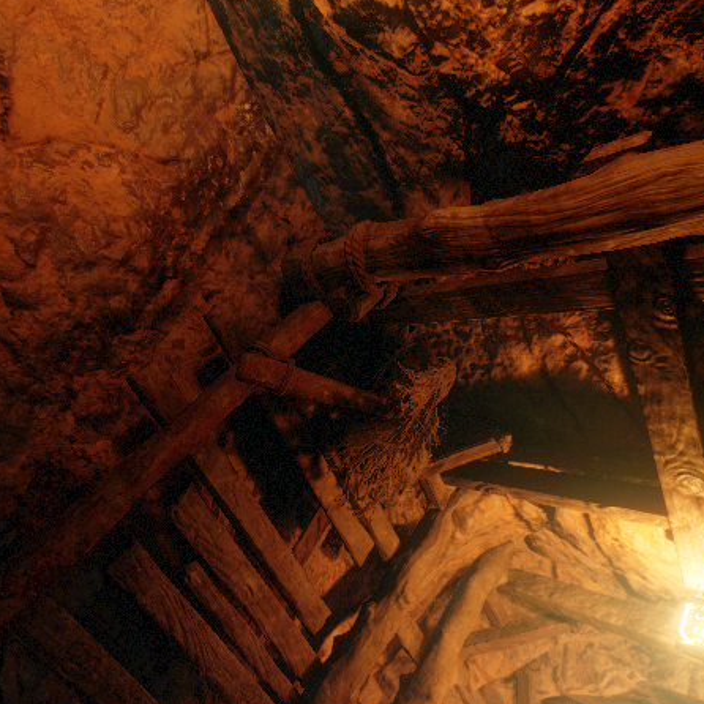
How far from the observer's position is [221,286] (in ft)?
13.2

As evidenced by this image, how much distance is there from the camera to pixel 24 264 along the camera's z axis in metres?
2.91

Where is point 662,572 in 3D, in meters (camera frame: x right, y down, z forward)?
(2.68, 1.94, 4.69)

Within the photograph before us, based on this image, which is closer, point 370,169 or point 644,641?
point 370,169

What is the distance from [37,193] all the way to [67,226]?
0.82ft

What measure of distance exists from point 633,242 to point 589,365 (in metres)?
1.71

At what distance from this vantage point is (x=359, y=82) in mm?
3697

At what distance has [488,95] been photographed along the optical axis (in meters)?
3.13

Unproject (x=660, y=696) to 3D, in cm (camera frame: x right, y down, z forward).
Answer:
(340, 386, 593)

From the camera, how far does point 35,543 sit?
2.56 metres

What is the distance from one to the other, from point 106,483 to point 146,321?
125 centimetres

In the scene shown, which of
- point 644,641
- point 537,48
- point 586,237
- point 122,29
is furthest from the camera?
point 644,641

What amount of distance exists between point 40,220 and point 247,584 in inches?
113

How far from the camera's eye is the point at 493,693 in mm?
6368

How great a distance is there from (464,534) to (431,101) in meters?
3.92

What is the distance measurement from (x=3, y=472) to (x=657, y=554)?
5150 millimetres

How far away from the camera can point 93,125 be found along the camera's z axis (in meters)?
3.41

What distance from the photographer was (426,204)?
4.02 meters

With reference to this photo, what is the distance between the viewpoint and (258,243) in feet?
14.2

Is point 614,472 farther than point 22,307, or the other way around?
point 614,472

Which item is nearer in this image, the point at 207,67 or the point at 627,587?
the point at 207,67

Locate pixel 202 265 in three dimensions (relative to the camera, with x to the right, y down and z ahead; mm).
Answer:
(-1194, -677, 3912)

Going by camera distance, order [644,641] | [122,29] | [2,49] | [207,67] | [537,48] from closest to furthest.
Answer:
[537,48] → [2,49] → [122,29] → [207,67] → [644,641]
